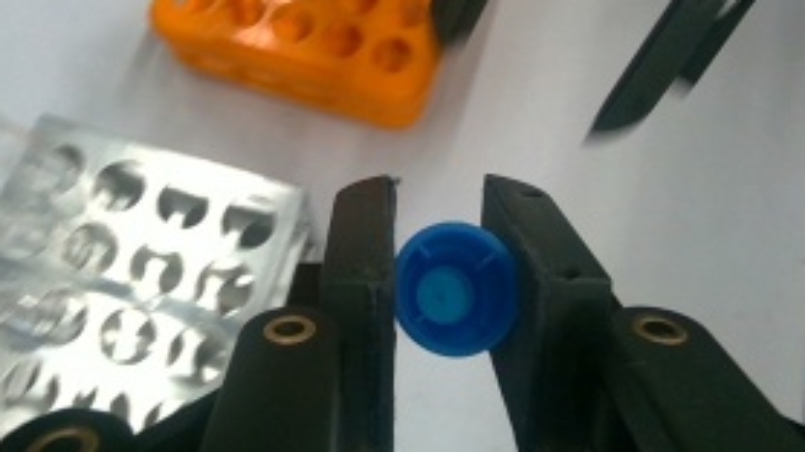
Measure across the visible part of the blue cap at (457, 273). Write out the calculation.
Actual size ~ 1.8 cm
Endpoints: (457, 224), (457, 354)
Size in pixels = 354 - 224 = 130 px
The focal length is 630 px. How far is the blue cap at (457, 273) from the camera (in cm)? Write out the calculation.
Distance = focal length * actual size / size in pixels = 630 * 1.8 / 130 = 8.7 cm
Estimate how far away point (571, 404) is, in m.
0.078
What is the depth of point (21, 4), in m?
0.323
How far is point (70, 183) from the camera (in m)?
0.216
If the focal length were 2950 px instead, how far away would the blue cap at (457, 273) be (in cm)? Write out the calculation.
Distance = focal length * actual size / size in pixels = 2950 * 1.8 / 130 = 40.8 cm
